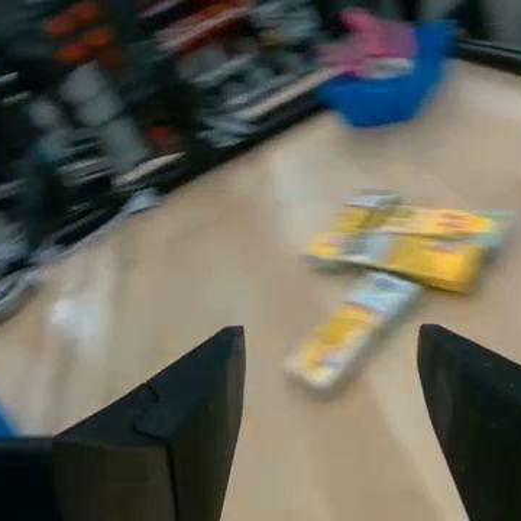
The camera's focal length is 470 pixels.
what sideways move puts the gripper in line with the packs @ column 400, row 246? Estimate: 3.0in right.
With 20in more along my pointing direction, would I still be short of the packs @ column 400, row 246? nope
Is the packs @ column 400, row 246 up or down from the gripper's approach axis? Shift down.
